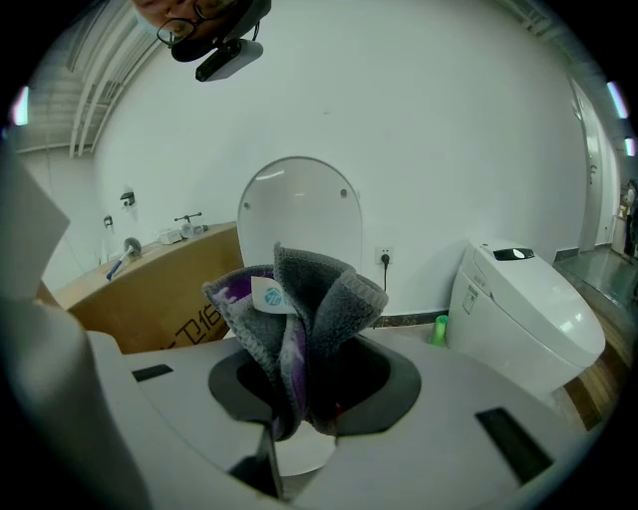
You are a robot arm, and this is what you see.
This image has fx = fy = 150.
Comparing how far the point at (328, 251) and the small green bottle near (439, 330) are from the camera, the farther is the small green bottle near (439, 330).
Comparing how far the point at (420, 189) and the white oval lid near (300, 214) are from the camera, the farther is the point at (420, 189).
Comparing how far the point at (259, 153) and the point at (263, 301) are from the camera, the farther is the point at (259, 153).
